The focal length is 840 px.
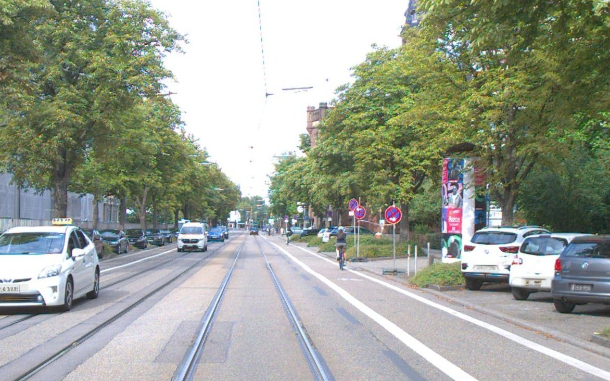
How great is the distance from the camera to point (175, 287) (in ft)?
70.1

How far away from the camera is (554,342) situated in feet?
40.1

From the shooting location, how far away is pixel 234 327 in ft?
42.3

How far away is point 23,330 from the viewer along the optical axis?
39.7 ft

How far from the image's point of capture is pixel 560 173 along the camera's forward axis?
107 ft

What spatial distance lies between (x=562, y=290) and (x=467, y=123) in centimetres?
1008

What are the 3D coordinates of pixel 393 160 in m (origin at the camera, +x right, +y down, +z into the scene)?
(4.76, -1.57, 45.70)

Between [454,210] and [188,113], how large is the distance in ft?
131

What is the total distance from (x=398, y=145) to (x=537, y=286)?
2906 centimetres

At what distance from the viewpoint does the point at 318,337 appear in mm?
11871

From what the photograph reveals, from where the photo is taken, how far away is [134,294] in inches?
740

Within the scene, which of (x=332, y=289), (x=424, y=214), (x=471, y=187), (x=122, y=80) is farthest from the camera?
(x=424, y=214)

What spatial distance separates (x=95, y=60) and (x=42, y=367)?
26.3 m

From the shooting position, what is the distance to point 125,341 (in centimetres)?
1109

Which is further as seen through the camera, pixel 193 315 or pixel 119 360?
pixel 193 315

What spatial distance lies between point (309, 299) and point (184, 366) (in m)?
9.34

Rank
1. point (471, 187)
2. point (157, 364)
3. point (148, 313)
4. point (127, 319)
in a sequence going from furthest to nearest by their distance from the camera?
point (471, 187)
point (148, 313)
point (127, 319)
point (157, 364)

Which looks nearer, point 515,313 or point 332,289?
point 515,313

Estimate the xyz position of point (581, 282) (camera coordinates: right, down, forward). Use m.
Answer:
(5.09, 1.63, 15.75)

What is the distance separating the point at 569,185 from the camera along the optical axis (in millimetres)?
33172

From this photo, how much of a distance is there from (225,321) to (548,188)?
22964mm

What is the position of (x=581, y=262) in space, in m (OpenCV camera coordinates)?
(5.09, 1.27, 15.76)
